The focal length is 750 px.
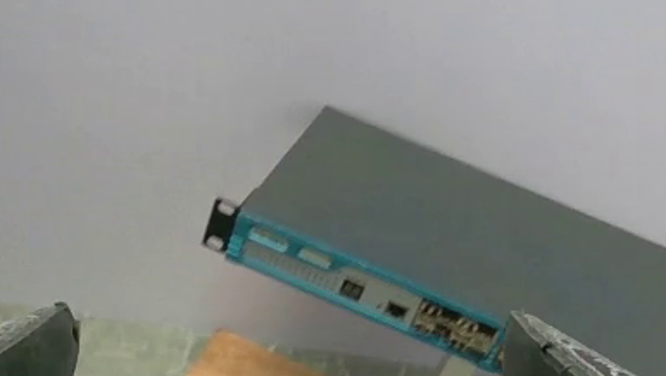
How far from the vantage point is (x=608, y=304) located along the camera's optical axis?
0.61 m

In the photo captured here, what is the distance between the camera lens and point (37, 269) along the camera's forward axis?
826 millimetres

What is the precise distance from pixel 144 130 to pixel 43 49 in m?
0.12

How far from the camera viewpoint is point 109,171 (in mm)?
785

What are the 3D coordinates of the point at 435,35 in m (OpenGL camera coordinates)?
(0.104, 0.154, -0.771)

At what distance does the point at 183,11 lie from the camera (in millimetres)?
720

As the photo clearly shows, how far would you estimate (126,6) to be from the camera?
2.326 ft

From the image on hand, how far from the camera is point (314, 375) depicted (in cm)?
87.6

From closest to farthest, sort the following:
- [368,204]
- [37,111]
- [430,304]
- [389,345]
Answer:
1. [430,304]
2. [368,204]
3. [37,111]
4. [389,345]

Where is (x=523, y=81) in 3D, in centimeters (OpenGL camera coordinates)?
(20.3, 11.2, -81.0)

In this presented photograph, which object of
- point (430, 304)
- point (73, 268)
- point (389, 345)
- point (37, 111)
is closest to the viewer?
point (430, 304)

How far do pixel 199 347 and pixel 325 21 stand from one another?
0.40 m

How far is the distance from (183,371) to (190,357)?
25 millimetres

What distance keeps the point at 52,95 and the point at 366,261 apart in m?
0.39

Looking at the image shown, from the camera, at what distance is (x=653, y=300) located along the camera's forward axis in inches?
25.50

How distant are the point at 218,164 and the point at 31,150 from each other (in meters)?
0.19

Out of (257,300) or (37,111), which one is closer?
(37,111)

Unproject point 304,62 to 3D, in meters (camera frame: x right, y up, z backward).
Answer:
(-0.029, 0.125, -0.765)

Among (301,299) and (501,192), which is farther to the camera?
(301,299)

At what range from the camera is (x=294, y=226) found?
551 mm

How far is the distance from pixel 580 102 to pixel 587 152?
6.6 cm

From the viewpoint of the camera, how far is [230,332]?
909 millimetres
